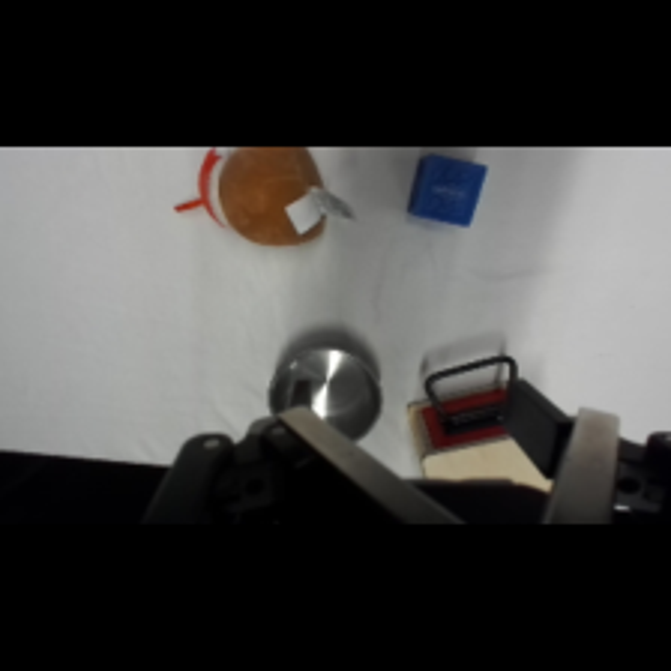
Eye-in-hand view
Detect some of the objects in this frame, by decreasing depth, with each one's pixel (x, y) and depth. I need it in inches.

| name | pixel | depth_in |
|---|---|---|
| shiny metal bowl | [339, 387] | 17.8 |
| light wooden board | [498, 459] | 15.9 |
| blue box | [447, 190] | 13.3 |
| brown round lid | [256, 184] | 12.6 |

